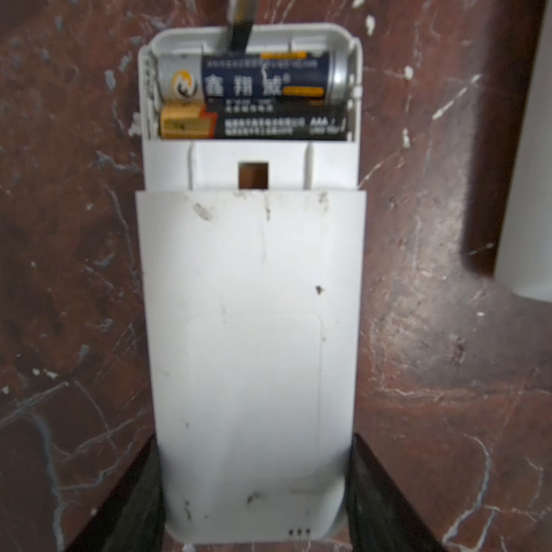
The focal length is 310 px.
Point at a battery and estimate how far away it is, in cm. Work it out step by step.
Location: (194, 77)
Endpoints: (158, 77), (347, 77)
Size in the image = 347 - 158 = 189 px
True size: about 4.2 cm
Distance from the camera = focal length * true size / size in the image = 310 * 4.2 / 189 = 6.9 cm
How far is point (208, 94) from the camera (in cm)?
7.0
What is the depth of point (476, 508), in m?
0.109
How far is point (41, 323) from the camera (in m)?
0.106
